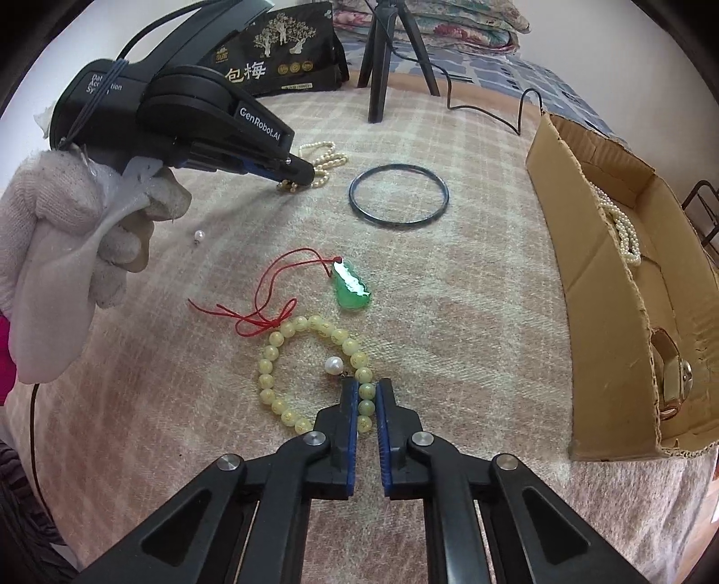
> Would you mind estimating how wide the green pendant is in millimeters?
15
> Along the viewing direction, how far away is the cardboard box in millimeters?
111
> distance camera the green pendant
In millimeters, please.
145
